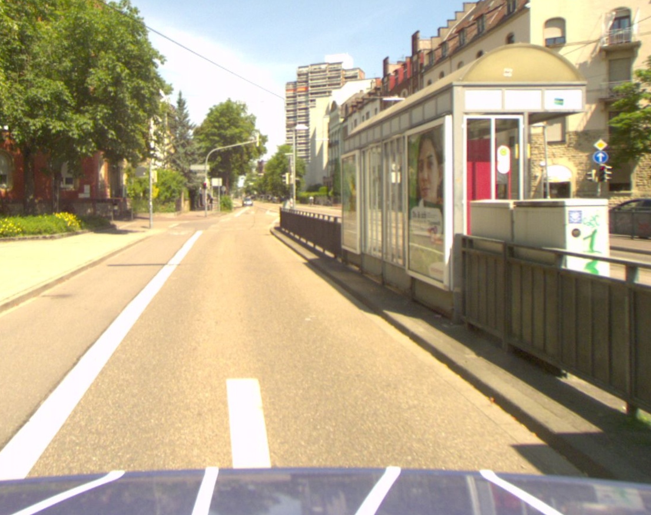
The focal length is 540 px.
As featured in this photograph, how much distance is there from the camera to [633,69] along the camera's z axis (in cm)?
3975

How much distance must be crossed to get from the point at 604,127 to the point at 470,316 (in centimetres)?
3993

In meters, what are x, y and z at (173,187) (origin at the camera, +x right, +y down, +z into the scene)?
(-13.32, -5.94, 44.19)

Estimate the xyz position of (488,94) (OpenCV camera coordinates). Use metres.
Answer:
(1.61, -1.71, 5.93)

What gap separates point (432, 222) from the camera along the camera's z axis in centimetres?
637

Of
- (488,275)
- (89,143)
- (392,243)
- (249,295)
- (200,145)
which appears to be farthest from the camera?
(200,145)

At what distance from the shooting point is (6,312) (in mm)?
7036

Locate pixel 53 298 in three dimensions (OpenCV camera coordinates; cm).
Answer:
(-471, 73, 858)

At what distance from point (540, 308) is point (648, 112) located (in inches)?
1398

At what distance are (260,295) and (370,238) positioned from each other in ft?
6.87

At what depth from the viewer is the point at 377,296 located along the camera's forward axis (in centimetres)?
871

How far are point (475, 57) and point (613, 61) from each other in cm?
1236

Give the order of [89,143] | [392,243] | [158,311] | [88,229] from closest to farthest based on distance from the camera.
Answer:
[158,311] < [392,243] < [89,143] < [88,229]

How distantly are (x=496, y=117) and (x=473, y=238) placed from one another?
52.0 inches

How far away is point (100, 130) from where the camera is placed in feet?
69.5

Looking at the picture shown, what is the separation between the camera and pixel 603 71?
40342 millimetres

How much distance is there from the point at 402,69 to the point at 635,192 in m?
37.4

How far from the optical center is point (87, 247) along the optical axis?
15.7m

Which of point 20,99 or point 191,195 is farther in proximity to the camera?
point 191,195

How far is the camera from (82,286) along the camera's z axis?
31.5ft

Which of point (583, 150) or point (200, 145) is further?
point (200, 145)

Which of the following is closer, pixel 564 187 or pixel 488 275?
pixel 488 275

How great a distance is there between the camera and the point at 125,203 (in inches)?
1504
